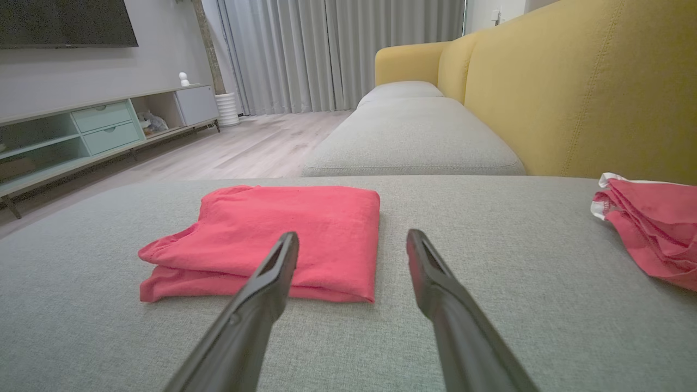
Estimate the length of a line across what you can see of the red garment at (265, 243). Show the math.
Physical span ≈ 21.6 cm
Endpoints: (150, 243), (377, 244)
Span in the image = sqrt((377 - 150)^2 + (244 - 243)^2) = 227 px
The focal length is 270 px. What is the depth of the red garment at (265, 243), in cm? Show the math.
Depth = focal length * physical span / span in the image = 270 * 21.6 / 227 = 25.7 cm
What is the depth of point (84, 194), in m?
1.620
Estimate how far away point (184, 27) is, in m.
2.756
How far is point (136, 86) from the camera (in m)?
2.308
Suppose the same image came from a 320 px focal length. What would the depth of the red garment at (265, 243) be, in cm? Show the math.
Depth = focal length * physical span / span in the image = 320 * 21.6 / 227 = 30.4 cm
